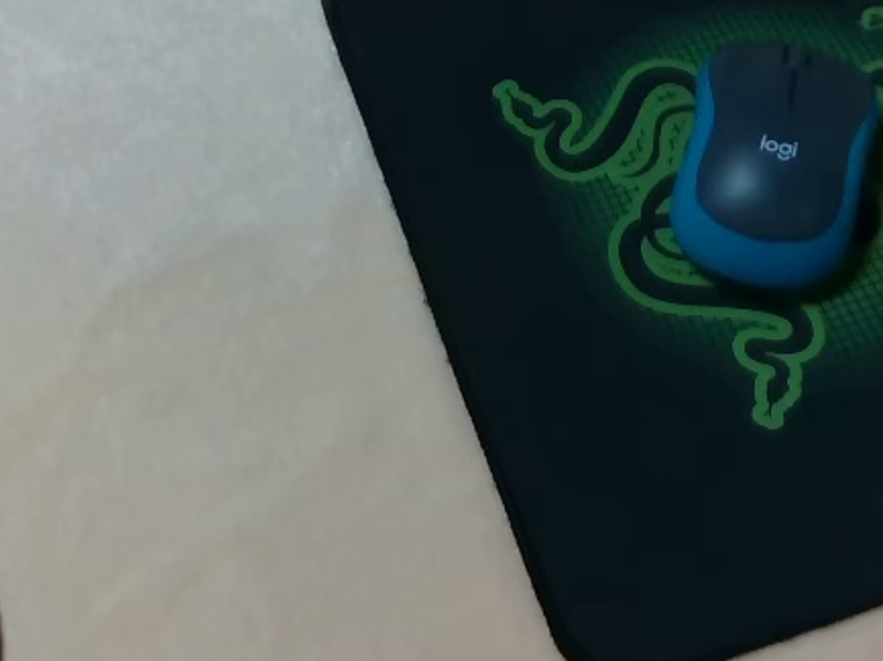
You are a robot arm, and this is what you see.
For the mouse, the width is 5 cm.
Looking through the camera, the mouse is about 38 cm away.
